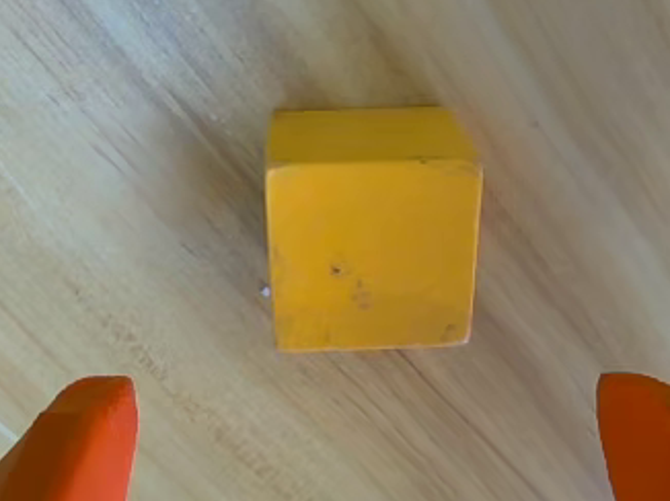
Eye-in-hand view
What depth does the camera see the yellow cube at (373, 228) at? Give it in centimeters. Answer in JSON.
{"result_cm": 15.4}
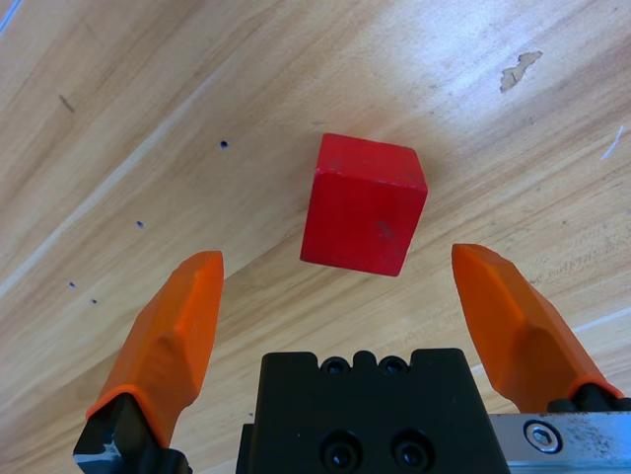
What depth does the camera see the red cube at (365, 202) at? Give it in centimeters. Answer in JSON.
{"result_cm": 13.7}
